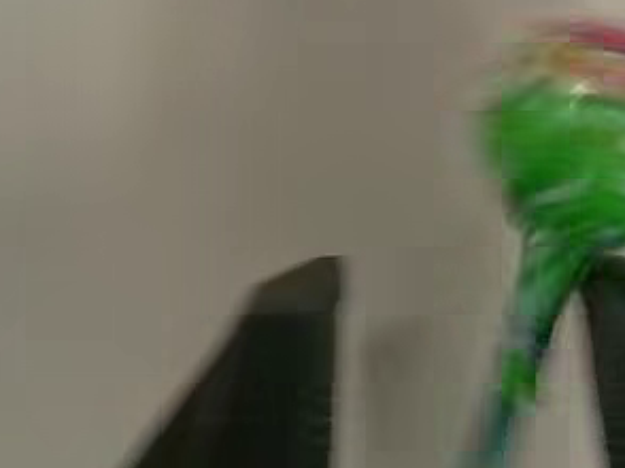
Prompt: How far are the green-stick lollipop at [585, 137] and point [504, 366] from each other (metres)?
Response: 0.027

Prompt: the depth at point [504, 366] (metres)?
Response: 0.094

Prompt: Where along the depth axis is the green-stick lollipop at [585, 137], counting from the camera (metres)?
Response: 0.088

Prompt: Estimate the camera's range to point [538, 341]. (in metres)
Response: 0.094

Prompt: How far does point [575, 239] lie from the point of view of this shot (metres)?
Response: 0.091

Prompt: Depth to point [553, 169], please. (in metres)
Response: 0.090

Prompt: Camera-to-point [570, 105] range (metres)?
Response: 0.088

